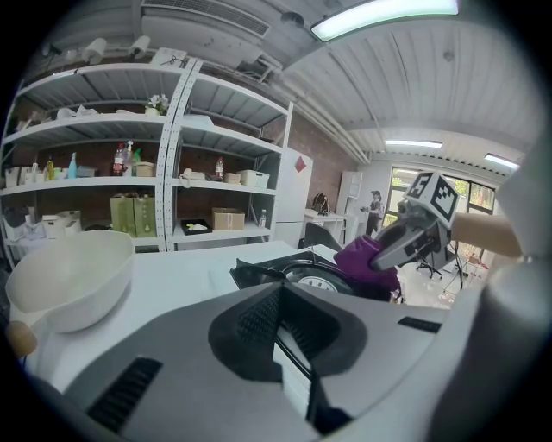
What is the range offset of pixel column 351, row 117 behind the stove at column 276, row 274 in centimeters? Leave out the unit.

198.7

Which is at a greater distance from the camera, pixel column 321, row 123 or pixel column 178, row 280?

pixel column 321, row 123

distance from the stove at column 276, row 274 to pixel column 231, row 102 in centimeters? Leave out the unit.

156.8

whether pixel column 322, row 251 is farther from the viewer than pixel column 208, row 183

no

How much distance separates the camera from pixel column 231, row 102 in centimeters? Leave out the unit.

99.4

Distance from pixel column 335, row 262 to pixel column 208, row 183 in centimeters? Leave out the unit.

99.3

